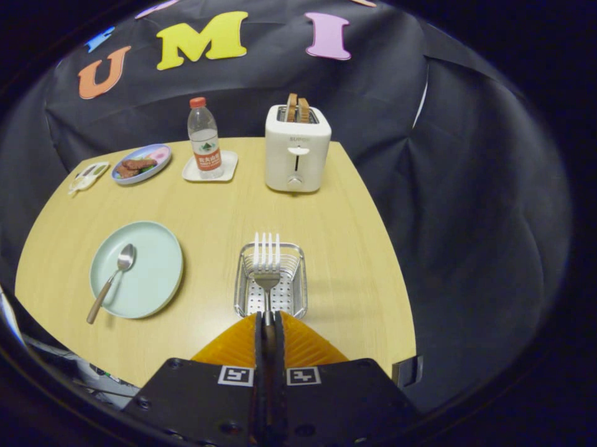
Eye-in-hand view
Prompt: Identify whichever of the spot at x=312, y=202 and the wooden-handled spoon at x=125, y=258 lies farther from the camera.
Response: the spot at x=312, y=202

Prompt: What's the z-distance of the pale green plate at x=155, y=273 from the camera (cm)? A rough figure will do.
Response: 26 centimeters

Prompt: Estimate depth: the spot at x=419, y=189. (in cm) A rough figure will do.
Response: 70 centimeters

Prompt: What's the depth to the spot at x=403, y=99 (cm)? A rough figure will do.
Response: 57 centimeters

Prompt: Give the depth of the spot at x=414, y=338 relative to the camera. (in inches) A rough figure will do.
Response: 9 inches

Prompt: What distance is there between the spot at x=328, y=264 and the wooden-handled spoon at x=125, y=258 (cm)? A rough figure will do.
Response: 37 centimeters

